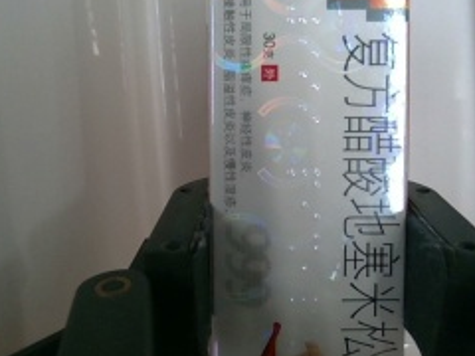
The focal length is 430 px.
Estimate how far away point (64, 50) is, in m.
0.17
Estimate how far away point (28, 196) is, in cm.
17.4
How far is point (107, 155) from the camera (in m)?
0.17
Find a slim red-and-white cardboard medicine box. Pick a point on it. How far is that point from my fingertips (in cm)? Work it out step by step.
Where the fingertips would meet: pixel (298, 212), depth ~ 11.2 cm
Slim red-and-white cardboard medicine box: pixel (307, 149), depth ~ 8.4 cm
Forward = object depth - fingertip depth = 8.4 - 11.2 = -2.8 cm
Right of the fingertips ~ 0.0 cm
Down from the fingertips ~ -1.4 cm
Distance = sqrt(forward**2 + right**2 + down**2) = sqrt((-2.8)**2 + 0.0**2 + (-1.4)**2) = 3.1 cm
